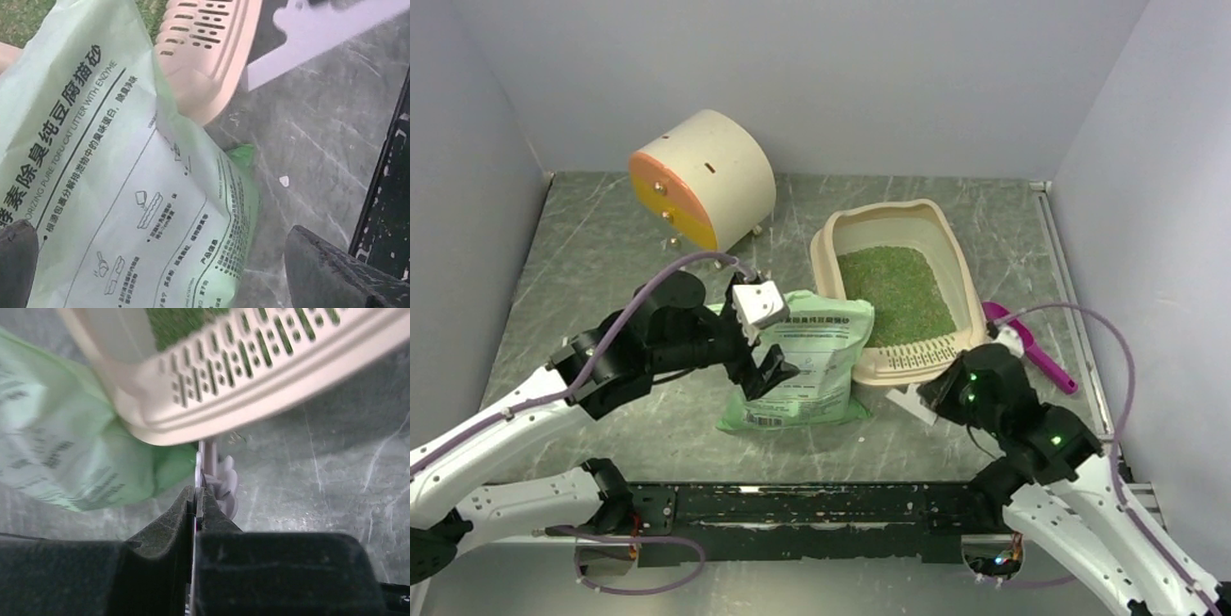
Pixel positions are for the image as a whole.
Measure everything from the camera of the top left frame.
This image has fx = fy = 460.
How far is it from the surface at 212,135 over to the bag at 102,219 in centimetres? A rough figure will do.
approx. 19 centimeters
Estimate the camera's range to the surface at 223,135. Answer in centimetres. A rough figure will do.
approx. 44 centimeters
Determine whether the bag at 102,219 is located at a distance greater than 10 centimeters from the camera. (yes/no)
yes
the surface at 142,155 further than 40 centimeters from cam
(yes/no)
no
